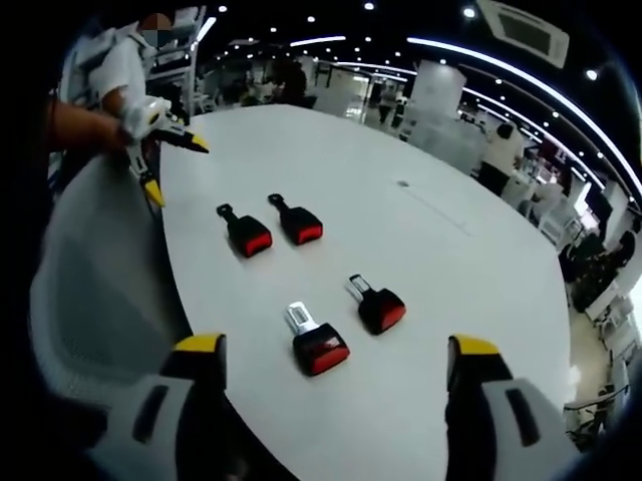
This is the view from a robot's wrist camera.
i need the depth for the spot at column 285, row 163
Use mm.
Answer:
573 mm
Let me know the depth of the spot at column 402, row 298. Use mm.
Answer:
292 mm
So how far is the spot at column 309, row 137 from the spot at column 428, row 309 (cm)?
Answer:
79.8 cm
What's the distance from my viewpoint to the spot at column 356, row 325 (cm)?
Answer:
25.3 cm
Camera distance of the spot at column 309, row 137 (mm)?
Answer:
813 mm
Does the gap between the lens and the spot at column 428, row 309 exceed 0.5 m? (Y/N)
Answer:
N
